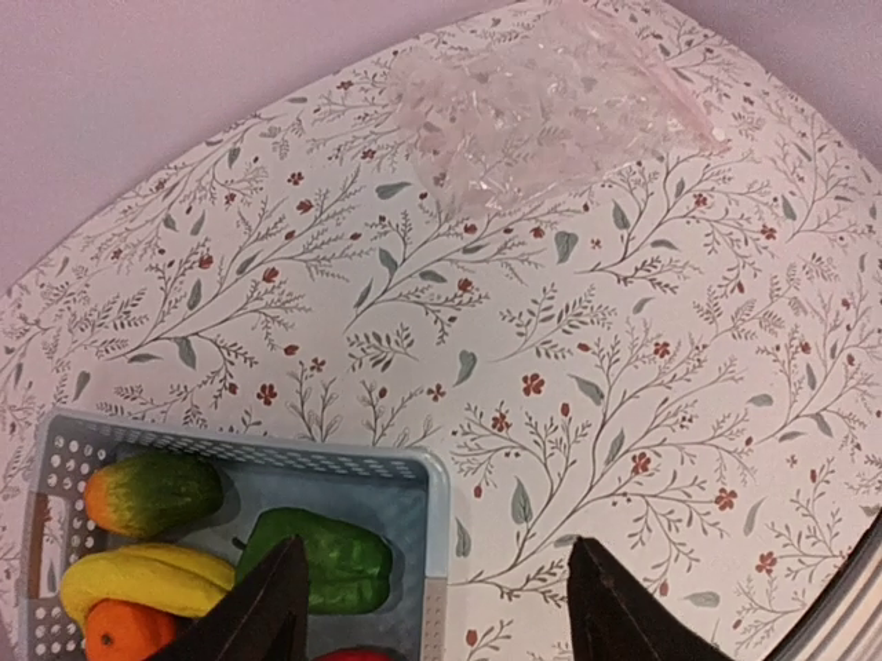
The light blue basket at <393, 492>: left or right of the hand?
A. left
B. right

A

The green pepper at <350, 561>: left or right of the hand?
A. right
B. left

B

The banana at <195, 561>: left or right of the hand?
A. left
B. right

A

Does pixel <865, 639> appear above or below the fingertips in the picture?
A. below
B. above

A

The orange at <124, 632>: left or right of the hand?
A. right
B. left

B

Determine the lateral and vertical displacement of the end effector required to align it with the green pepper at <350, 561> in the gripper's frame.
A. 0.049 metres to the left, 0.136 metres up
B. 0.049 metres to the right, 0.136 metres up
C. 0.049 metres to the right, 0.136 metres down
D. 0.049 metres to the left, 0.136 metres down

D

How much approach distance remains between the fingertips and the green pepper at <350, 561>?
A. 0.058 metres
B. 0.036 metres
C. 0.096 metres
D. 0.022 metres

C

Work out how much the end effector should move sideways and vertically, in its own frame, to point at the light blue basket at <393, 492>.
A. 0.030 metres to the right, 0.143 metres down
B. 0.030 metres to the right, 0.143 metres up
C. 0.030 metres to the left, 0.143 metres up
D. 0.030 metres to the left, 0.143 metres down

D

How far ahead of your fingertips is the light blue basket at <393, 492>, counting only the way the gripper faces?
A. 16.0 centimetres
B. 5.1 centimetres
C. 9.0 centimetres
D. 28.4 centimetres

A

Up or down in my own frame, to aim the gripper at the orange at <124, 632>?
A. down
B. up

A

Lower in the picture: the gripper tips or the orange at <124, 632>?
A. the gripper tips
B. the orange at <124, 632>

B

